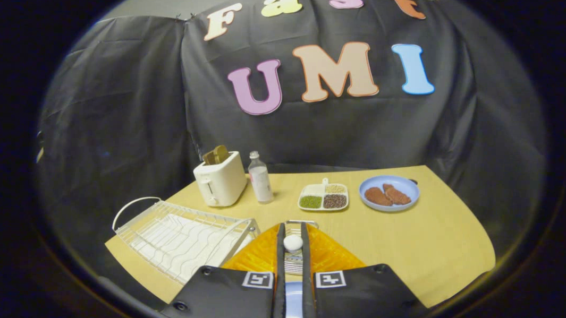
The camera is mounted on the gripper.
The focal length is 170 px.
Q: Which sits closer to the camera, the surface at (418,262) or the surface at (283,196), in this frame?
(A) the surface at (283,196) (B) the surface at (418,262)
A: (B)
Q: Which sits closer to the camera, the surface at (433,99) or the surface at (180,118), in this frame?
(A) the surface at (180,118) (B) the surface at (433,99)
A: (B)
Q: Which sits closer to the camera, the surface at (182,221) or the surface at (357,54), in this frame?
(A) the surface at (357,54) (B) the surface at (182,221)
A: (B)
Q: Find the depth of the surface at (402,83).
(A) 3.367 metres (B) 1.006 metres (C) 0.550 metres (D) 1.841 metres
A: (C)
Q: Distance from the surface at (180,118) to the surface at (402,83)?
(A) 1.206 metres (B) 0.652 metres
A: (A)
